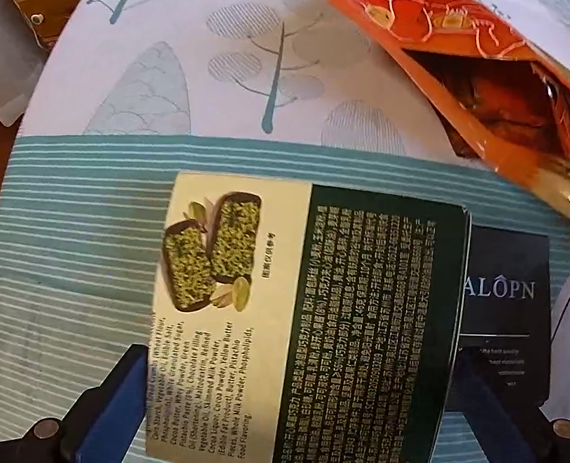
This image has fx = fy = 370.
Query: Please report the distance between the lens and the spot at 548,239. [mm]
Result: 130 millimeters
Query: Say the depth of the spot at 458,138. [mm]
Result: 145 millimeters
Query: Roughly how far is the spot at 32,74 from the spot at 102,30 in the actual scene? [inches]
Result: 37.0 inches
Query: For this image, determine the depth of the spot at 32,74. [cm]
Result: 79.7 centimeters
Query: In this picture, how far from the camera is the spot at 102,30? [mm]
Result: 168 millimeters
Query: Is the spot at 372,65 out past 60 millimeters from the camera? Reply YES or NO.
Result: YES
